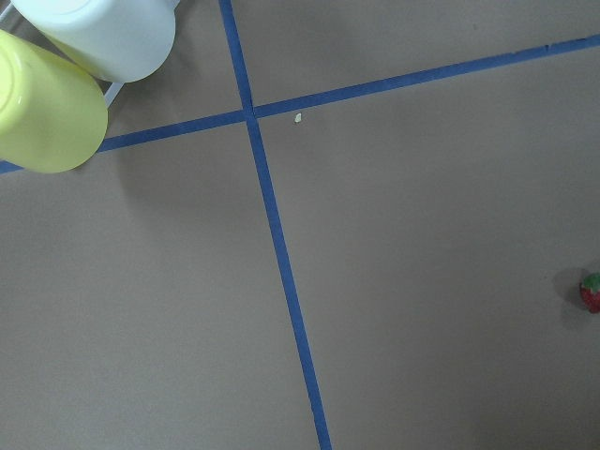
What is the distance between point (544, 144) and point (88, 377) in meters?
0.439

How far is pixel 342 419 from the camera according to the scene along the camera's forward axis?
14.95 inches

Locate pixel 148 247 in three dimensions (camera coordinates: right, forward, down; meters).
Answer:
(-0.127, 0.365, 0.017)

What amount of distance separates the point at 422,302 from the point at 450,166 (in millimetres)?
120

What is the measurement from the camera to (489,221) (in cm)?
38.1

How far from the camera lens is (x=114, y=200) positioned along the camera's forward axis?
1.189 ft

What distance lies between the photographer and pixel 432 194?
377mm

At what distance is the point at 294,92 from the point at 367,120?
0.216 feet

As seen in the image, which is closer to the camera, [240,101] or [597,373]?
[240,101]

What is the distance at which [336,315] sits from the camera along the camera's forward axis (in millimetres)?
376

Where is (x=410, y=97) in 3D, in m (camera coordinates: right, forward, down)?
(0.094, 0.374, -0.111)

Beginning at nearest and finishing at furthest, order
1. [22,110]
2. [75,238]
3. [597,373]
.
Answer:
[22,110]
[75,238]
[597,373]

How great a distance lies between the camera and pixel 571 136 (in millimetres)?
382

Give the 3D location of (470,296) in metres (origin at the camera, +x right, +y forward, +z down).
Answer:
(0.149, 0.382, 0.061)

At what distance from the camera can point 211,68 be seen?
1.193 ft

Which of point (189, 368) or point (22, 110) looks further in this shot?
point (189, 368)

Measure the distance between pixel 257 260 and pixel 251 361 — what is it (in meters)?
0.087

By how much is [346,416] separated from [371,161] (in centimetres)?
22.2

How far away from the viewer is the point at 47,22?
8.22 inches

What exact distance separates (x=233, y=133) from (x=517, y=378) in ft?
1.079

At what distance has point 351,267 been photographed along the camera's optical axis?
0.376 m

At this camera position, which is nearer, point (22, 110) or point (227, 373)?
point (22, 110)

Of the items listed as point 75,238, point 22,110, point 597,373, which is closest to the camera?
point 22,110
